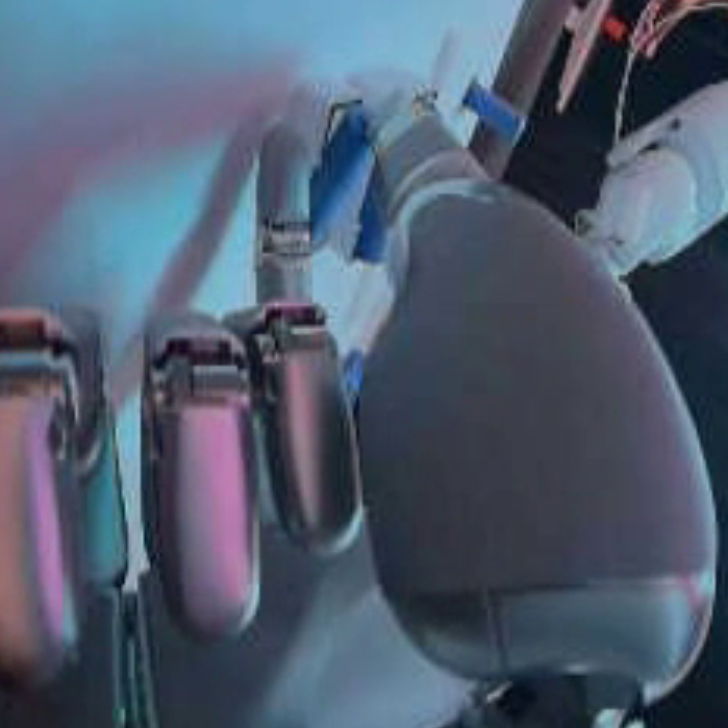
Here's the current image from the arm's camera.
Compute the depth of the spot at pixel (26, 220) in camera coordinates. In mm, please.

Looks like 69 mm.

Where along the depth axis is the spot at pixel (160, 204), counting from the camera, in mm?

It's 102 mm away.

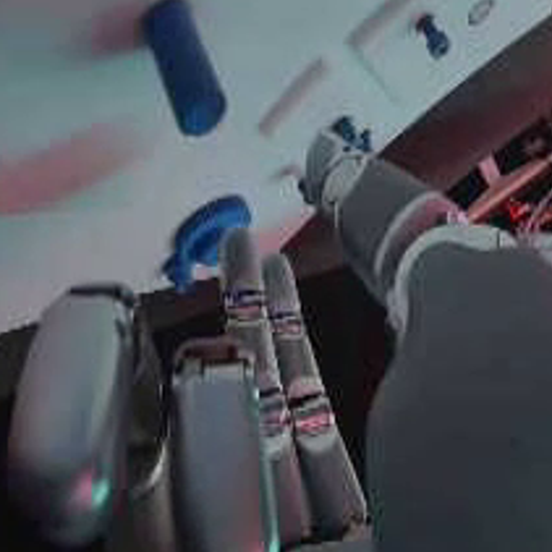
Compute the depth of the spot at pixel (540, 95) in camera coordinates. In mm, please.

Looks like 425 mm.

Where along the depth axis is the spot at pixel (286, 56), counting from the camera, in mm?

It's 172 mm away.

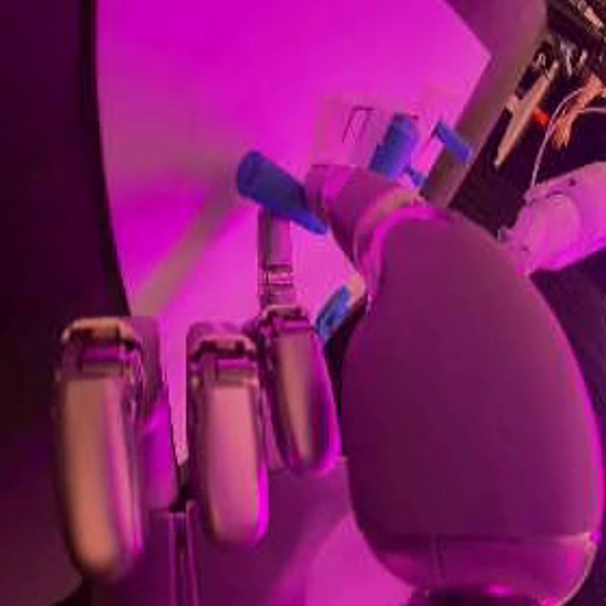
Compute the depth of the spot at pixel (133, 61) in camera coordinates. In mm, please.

Looks like 67 mm.

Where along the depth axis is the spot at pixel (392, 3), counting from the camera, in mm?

It's 118 mm away.

